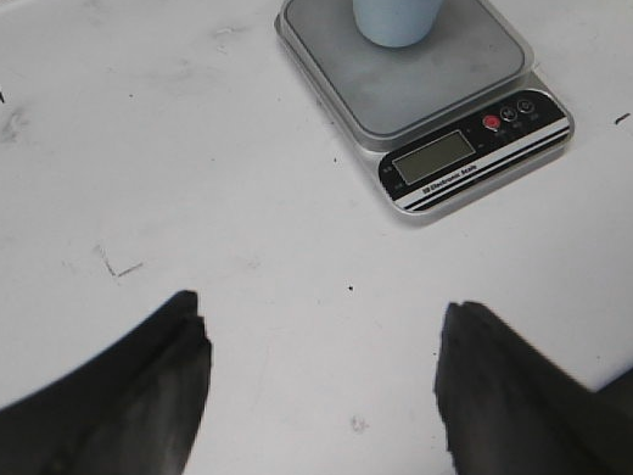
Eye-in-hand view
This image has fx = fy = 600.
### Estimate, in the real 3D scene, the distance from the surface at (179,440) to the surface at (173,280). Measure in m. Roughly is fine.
Around 0.29 m, point to point.

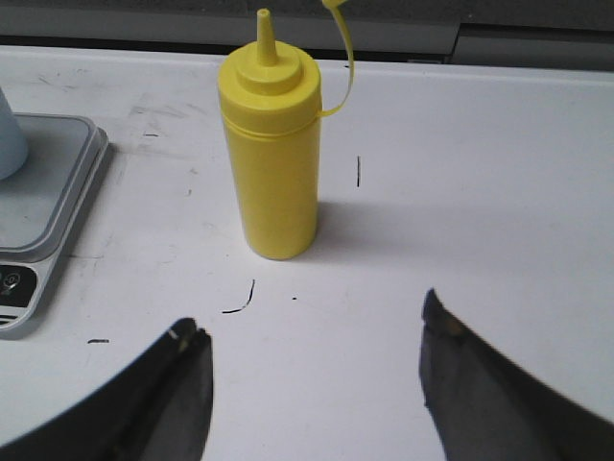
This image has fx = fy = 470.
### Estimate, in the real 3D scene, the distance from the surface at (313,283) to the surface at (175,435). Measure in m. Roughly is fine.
Around 0.29 m, point to point.

